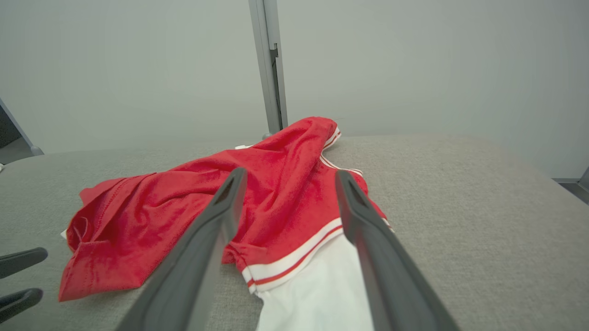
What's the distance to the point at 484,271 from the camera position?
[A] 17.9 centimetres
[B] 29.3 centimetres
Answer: A
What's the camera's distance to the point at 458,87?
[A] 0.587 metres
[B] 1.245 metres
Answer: A
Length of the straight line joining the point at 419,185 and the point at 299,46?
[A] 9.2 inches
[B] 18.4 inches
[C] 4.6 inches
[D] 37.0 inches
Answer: B
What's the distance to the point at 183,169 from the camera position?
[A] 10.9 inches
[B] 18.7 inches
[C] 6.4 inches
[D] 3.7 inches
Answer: A
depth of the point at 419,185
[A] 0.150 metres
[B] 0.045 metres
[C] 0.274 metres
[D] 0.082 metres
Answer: C
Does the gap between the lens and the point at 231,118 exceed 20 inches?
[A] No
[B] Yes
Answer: B
